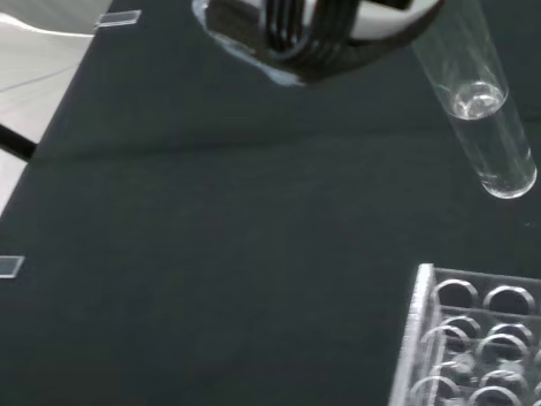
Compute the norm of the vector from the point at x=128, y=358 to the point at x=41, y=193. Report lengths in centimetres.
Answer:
18.2 centimeters.
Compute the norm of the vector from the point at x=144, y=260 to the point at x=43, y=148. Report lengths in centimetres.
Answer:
17.1 centimeters.
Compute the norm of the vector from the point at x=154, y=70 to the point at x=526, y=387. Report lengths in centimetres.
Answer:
40.5 centimeters.
